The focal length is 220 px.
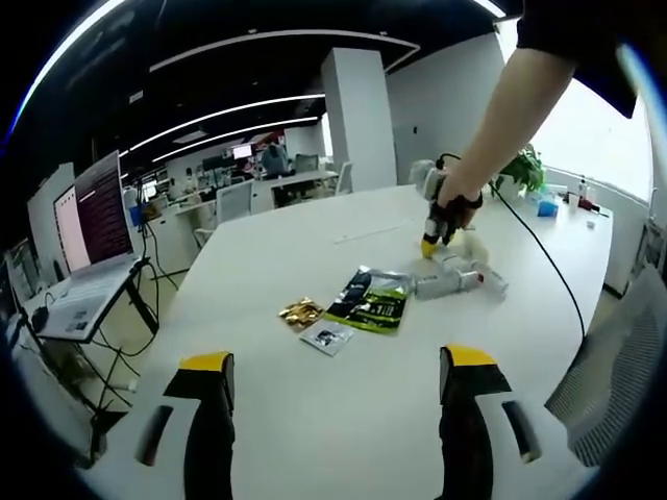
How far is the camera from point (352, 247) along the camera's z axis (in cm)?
55.9

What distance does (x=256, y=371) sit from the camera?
250 mm

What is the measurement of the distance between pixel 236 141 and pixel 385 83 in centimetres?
421.1

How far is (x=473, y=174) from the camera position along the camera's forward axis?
0.935ft

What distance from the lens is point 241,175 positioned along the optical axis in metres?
3.687

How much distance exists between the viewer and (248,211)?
1856 millimetres

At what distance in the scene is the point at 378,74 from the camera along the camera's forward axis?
2.409m

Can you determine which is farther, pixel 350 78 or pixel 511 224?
pixel 350 78

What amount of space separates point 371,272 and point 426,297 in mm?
126

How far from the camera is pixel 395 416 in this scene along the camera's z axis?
0.579 ft

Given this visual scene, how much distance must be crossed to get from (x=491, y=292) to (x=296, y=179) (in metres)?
2.475

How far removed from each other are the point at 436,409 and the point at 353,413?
0.089m

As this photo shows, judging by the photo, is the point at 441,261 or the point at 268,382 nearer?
the point at 268,382

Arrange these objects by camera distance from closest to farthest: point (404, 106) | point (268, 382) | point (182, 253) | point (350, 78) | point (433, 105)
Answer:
point (268, 382)
point (182, 253)
point (350, 78)
point (433, 105)
point (404, 106)

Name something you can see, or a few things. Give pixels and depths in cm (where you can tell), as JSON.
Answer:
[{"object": "laptop", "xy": [91, 233]}, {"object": "mesh chair", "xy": [615, 364]}, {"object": "black cable", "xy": [552, 264]}, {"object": "white table", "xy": [313, 251], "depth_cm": 57.0}, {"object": "green-black sachet", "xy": [371, 302], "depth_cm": 35.1}, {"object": "small silver sachet", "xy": [328, 341], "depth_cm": 29.0}]

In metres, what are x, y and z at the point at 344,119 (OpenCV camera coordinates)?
(0.088, -1.741, 2.575)

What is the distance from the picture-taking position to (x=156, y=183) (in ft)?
13.471

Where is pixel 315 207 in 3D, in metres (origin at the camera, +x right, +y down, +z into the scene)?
(-0.103, -0.194, 0.998)
